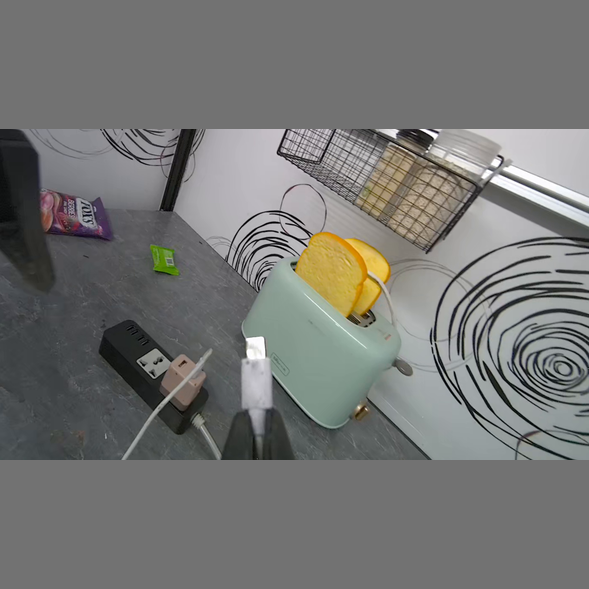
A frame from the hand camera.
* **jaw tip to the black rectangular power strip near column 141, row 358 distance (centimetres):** 31
